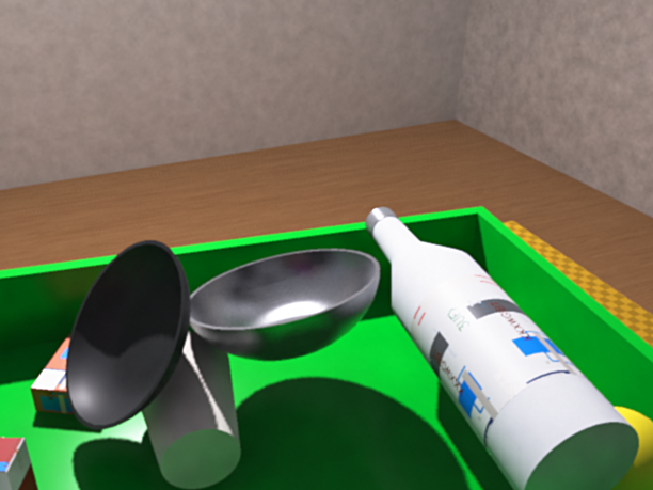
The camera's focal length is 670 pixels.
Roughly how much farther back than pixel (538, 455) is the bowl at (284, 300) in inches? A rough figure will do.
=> 7 inches
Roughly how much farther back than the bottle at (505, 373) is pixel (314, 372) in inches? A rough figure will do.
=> 6 inches
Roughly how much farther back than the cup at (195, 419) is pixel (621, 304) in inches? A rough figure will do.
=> 10 inches
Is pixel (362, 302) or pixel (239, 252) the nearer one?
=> pixel (362, 302)
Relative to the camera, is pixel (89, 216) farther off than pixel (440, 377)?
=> yes
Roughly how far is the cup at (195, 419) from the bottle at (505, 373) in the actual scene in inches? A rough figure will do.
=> 8 inches
